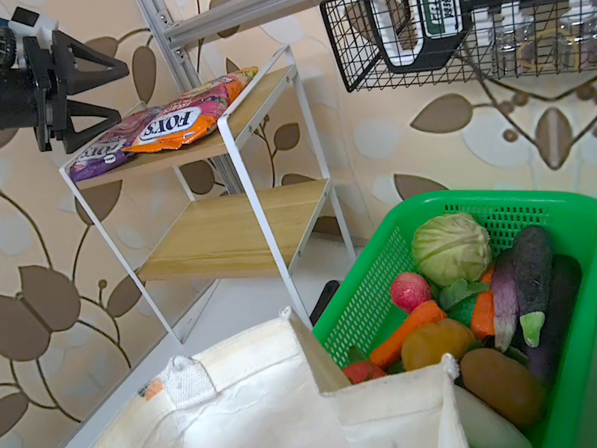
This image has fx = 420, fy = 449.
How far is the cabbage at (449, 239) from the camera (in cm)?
52.2
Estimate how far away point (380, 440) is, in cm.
23.0
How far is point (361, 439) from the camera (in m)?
0.236
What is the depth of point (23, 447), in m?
0.738
